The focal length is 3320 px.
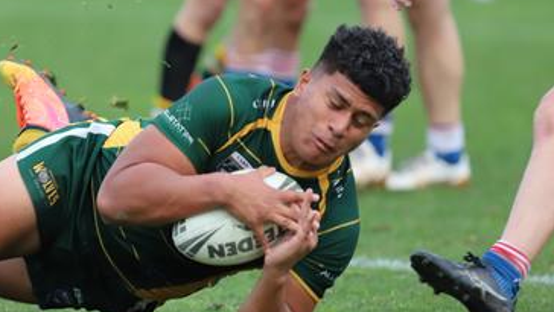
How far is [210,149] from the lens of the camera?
31.7ft

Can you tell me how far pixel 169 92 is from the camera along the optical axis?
18818mm

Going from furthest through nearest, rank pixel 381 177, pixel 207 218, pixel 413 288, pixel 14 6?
pixel 14 6 > pixel 381 177 > pixel 413 288 > pixel 207 218

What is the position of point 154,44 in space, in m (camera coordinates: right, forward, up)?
(-1.07, 29.06, 0.97)

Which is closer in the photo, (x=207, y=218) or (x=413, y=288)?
(x=207, y=218)

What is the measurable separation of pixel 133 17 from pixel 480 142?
13.0 meters

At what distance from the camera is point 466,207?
1628cm

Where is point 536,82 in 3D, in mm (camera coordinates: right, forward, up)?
(1933, 24801, 544)

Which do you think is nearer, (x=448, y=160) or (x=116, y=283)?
(x=116, y=283)

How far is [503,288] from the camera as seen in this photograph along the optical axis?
1063cm

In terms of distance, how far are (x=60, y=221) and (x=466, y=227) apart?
17.1 ft

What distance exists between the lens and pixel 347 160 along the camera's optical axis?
10157mm

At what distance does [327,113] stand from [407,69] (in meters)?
0.33

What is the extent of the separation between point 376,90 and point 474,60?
59.7 ft

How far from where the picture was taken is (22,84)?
11669mm

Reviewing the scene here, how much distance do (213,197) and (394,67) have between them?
2.11 ft

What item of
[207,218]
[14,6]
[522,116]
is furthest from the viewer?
[14,6]

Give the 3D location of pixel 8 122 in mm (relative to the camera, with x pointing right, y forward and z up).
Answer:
(-1742, 21511, 217)

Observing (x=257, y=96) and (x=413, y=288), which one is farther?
(x=413, y=288)

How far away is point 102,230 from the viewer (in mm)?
10171

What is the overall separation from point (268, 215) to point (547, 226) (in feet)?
6.38

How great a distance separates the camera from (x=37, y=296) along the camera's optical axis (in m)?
10.7

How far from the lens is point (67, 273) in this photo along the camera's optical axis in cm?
1044
